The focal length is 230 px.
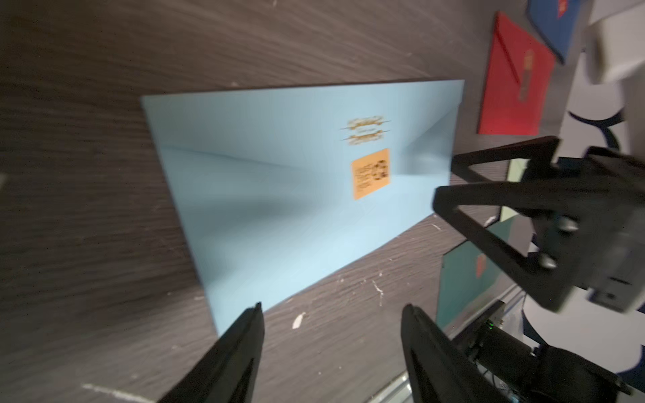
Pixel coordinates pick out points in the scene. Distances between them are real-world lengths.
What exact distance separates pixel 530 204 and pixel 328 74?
0.406 ft

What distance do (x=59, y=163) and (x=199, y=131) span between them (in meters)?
0.042

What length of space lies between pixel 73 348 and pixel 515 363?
458 mm

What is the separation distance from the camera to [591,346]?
0.496m

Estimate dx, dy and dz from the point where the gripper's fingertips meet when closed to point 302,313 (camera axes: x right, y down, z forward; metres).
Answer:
(-0.016, 0.022, 0.052)

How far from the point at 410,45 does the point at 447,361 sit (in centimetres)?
17.0

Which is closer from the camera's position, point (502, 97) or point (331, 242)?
point (331, 242)

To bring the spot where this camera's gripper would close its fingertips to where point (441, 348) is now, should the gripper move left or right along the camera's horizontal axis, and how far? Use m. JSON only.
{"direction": "right", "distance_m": 0.035}

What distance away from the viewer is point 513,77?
267mm

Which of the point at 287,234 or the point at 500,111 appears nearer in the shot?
the point at 287,234

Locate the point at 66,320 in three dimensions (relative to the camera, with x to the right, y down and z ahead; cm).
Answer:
(-9.4, 4.3, 8.1)

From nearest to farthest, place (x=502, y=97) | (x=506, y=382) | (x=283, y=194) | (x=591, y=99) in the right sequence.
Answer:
(x=283, y=194) < (x=502, y=97) < (x=506, y=382) < (x=591, y=99)

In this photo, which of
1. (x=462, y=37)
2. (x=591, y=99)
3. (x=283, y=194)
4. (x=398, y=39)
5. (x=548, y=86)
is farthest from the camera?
(x=591, y=99)

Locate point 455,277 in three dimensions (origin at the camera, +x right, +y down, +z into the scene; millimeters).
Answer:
(162, 97, 284)

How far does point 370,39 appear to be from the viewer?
135 millimetres

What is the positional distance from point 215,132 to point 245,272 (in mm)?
67

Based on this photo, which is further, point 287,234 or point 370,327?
point 370,327

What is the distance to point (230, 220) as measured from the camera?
0.108m

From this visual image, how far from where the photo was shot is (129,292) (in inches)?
3.57

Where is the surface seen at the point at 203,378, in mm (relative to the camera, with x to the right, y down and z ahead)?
(-33, 46, 60)

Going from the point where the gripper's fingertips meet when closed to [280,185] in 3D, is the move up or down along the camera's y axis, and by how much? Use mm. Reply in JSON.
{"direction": "up", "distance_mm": 55}

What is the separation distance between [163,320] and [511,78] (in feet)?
1.248

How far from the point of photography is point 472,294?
0.335m

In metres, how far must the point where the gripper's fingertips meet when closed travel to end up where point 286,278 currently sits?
0.046

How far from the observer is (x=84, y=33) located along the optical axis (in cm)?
7.1

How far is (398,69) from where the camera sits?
0.505 ft

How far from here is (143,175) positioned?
86 mm
